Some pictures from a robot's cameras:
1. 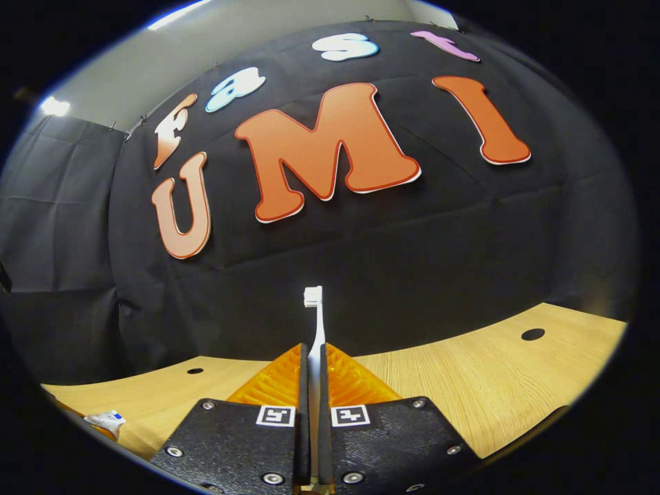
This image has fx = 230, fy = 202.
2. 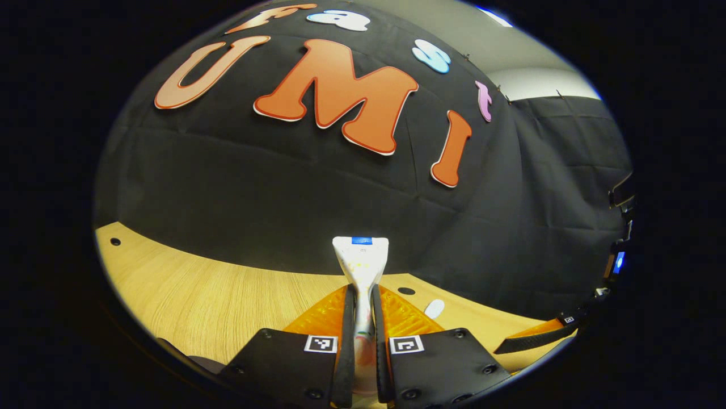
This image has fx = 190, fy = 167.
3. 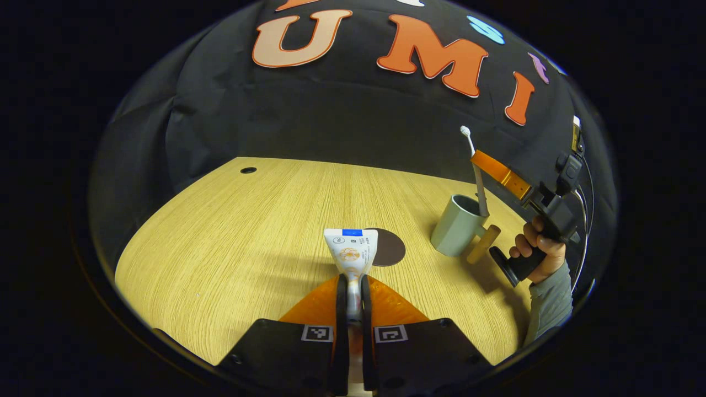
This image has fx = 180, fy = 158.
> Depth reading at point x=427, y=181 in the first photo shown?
36.6 cm
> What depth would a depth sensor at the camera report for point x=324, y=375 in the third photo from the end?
10.1 cm
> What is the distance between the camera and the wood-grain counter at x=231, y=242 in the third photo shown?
27.0 cm
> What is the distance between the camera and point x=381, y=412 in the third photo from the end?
6.0 cm
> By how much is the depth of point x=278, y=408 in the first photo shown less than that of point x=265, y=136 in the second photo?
29.1 cm
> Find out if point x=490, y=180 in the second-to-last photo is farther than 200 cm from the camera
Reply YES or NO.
NO
